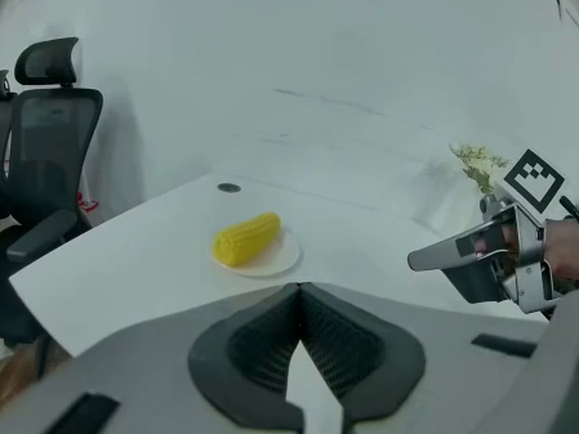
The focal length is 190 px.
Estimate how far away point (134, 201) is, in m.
0.78
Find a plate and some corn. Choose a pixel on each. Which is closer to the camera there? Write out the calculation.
Plate: at (283, 253), depth: about 33.0 cm
Corn: at (243, 242), depth: about 26.4 cm
Depths: 26.4 < 33.0
Closer to the camera: corn
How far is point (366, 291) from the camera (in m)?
0.28
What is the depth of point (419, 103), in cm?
55.4
